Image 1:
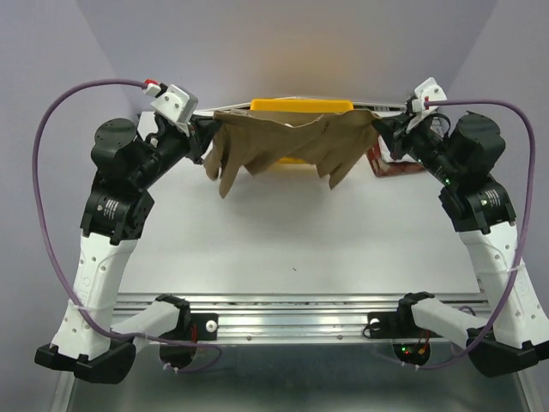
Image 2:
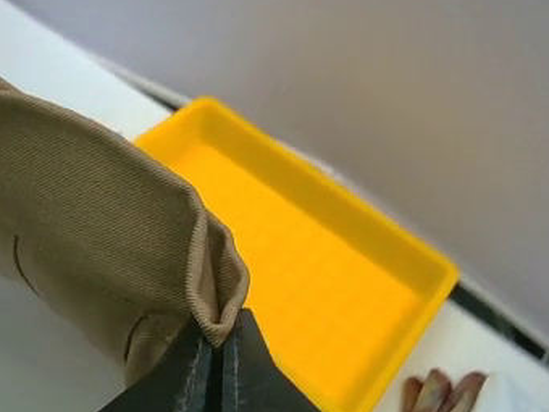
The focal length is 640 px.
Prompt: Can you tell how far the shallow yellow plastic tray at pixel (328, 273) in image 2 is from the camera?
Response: 73.8 centimeters

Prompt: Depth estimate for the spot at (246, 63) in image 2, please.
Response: 79.0 centimeters

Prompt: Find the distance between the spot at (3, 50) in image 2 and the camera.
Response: 84.4 centimeters

